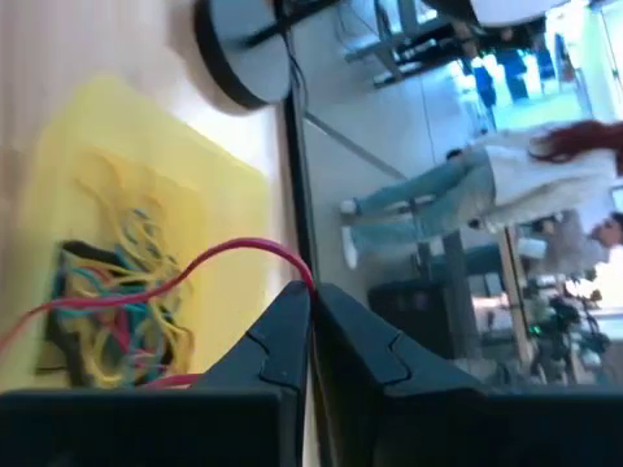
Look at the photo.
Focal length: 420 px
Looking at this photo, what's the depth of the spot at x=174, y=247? 0.363 m.
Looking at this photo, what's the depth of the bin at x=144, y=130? 0.313 m.
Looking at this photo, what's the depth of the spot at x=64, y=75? 0.299 m.
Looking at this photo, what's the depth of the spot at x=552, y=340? 2.922 m.
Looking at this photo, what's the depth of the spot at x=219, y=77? 0.454 m.
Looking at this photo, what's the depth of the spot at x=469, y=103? 4.424 m.
